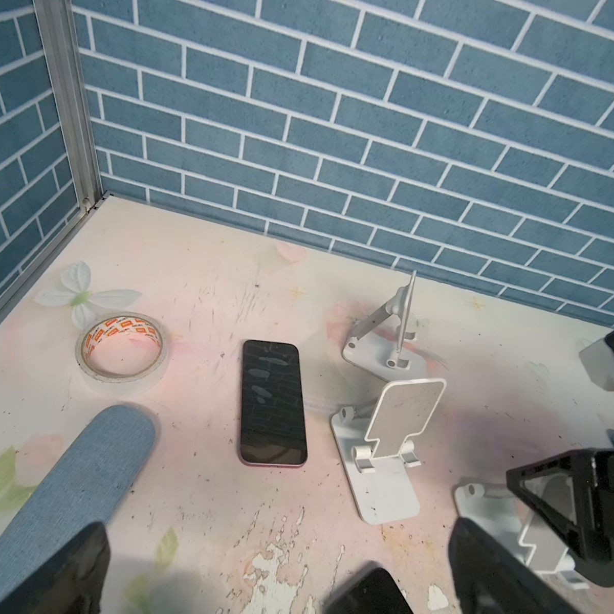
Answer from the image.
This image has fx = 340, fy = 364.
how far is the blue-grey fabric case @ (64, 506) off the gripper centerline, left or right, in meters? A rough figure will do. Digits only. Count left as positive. +0.16
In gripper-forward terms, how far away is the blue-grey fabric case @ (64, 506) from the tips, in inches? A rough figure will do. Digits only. 5
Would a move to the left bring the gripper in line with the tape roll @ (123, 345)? Yes.
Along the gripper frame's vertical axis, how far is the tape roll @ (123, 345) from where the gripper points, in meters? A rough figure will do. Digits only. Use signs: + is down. +0.10
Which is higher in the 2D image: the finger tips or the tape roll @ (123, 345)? The tape roll @ (123, 345).
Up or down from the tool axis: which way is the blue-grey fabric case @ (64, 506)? down
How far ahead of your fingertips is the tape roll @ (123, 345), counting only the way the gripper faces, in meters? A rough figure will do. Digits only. 0.30
